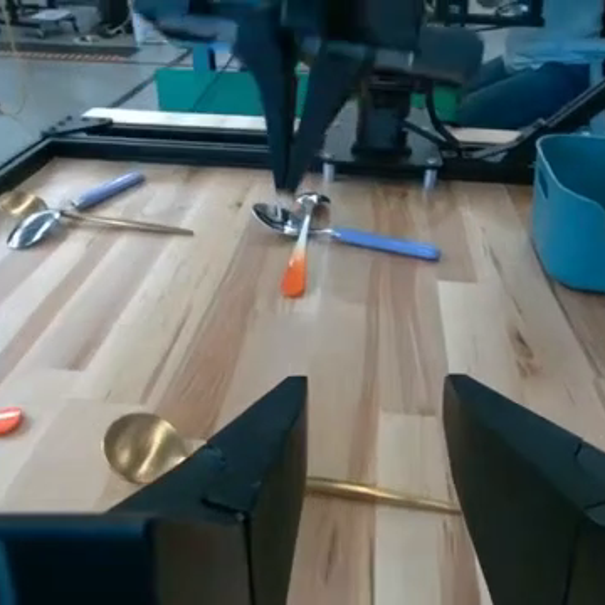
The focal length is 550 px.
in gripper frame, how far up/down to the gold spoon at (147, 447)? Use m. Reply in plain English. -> For the arm to point straight at the gold spoon at (147, 447), its up/down shift in the end effector's frame is 0.102 m down.
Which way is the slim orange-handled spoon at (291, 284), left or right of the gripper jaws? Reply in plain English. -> The side of the gripper that the slim orange-handled spoon at (291, 284) is on is the left.
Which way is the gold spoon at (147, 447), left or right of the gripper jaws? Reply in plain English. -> The side of the gripper that the gold spoon at (147, 447) is on is the left.
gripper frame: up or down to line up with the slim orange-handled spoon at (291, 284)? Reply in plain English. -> For pointing at the slim orange-handled spoon at (291, 284), the required vertical shift in the end effector's frame is down.
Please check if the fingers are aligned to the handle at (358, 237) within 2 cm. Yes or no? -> No
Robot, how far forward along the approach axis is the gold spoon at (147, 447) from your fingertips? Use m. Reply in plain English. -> The forward offset of the gold spoon at (147, 447) from the gripper's fingertips along the gripper's pointing direction is 0.132 m.
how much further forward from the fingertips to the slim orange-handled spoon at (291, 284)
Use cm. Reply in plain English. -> The forward offset of the slim orange-handled spoon at (291, 284) from the gripper's fingertips along the gripper's pointing direction is 29.6 cm.
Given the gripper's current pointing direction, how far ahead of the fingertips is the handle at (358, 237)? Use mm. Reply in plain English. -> To be level with the handle at (358, 237), the gripper must still advance 365 mm.
